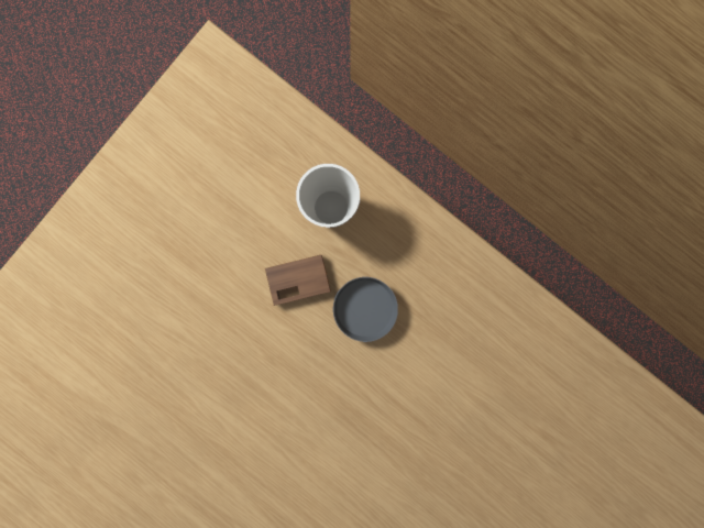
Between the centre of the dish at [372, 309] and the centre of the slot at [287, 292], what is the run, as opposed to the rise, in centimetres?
10.0 centimeters
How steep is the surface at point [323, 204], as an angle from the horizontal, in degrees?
1 degree
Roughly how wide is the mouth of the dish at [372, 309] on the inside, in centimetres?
8.0 centimeters
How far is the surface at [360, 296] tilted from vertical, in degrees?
90 degrees
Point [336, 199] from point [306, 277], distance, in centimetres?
10.9 centimeters
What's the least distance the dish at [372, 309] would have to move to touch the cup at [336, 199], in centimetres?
6.9 centimeters
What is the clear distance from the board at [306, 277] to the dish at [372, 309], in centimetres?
0.8 centimeters
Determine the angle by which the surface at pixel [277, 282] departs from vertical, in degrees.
90 degrees
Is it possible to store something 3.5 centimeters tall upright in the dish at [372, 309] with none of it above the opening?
No
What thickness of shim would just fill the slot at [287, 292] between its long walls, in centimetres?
1.2 centimeters
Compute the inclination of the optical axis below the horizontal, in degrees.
88 degrees
